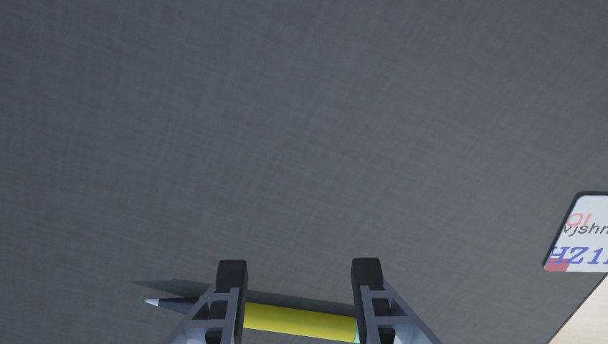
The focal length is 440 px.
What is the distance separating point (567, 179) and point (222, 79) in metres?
0.166

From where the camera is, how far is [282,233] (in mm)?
232

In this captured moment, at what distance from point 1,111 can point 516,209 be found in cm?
24.5

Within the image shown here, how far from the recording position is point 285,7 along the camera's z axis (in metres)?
0.162

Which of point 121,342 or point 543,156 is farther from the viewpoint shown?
point 121,342

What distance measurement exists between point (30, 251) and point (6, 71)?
0.365 feet

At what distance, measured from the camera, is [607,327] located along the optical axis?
274mm

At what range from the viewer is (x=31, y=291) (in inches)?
10.43

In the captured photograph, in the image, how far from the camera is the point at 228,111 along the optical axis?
0.619ft

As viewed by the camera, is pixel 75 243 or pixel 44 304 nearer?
pixel 75 243

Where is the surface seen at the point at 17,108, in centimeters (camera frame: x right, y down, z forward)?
(-12.4, -2.8, 19.0)

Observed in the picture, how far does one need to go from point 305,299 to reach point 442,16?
177 millimetres

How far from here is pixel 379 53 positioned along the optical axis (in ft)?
0.565

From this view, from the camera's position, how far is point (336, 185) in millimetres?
212

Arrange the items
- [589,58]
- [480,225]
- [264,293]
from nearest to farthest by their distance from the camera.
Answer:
[589,58]
[480,225]
[264,293]

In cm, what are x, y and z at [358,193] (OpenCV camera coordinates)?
(2.7, 1.0, 21.4)

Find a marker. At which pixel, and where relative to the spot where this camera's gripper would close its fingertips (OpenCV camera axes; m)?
(280,319), offset (-0.012, 0.054, 0.107)

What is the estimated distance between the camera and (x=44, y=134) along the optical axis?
0.198 meters
